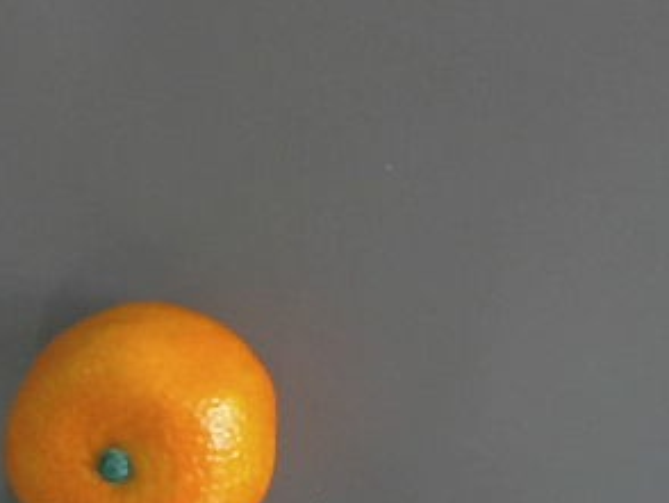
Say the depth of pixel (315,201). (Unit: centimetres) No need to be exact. ~32 cm
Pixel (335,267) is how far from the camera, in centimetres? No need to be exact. ~32 cm
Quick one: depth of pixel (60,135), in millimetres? ~328 mm
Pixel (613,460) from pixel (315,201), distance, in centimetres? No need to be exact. ~12 cm
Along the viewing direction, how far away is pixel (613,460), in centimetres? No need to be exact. ~31 cm
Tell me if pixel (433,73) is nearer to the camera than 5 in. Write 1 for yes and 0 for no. 0
